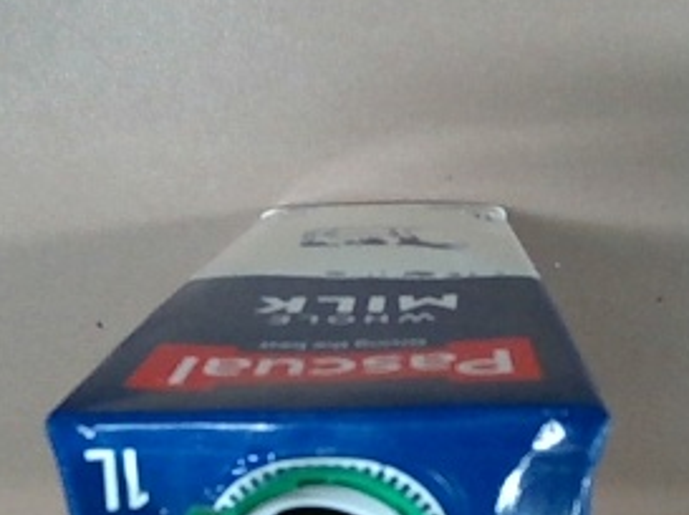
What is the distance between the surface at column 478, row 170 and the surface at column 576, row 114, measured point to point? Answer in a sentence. My estimate is 1.3 inches.
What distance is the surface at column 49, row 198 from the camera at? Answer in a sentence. The camera is 12.3 inches from the surface at column 49, row 198.
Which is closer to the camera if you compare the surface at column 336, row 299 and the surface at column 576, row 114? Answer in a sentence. The nearer one is the surface at column 336, row 299.
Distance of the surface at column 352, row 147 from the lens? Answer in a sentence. The depth is 11.9 inches.
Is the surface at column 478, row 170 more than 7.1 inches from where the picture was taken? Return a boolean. True
